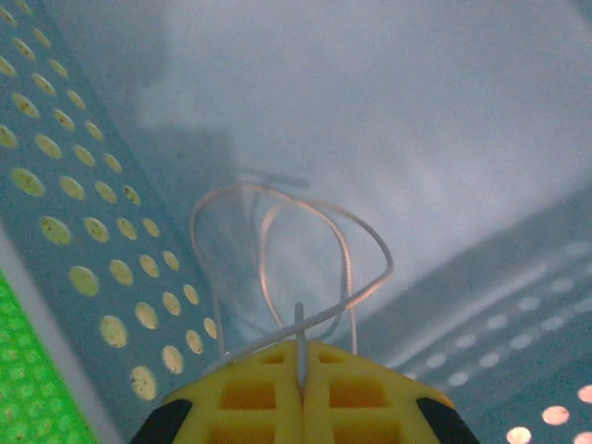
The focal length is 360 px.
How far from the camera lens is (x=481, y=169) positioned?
0.150 metres

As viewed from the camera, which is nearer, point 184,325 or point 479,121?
point 184,325

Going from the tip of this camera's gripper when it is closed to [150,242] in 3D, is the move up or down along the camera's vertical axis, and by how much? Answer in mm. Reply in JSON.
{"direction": "up", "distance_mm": 28}

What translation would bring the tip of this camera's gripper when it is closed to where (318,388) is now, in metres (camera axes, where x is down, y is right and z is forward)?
(-0.004, 0.003, -0.025)

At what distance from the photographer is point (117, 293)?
0.323 ft

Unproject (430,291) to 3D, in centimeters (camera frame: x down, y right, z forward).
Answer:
(2.7, 5.5, 14.8)

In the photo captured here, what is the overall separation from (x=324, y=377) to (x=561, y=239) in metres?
0.130

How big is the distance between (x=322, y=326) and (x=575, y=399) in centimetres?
9.4

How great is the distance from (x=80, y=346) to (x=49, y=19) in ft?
0.512

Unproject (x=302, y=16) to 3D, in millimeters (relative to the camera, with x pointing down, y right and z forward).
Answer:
(-91, 2, 156)

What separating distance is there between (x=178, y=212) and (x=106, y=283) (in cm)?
6.4

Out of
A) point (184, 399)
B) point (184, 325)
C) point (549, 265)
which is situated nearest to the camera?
point (184, 399)

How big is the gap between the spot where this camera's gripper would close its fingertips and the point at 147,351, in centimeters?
4.2

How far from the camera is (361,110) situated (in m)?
0.153

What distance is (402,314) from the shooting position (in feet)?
0.488

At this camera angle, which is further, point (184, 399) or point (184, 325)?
point (184, 325)

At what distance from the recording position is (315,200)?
15.3cm

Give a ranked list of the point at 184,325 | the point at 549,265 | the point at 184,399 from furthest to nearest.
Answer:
the point at 549,265
the point at 184,325
the point at 184,399

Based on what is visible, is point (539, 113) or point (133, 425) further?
point (539, 113)

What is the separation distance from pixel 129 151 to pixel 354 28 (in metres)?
0.111

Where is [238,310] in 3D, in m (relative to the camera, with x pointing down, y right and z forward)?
(0.036, -0.025, 0.154)

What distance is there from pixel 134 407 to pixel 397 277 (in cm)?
10.6

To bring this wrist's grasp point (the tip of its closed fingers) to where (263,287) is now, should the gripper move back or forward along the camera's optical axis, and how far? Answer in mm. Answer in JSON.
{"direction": "forward", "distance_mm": 61}

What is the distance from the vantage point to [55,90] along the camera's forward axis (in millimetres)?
130

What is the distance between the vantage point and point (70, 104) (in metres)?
0.134

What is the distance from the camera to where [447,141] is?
0.151 m

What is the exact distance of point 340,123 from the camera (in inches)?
6.04
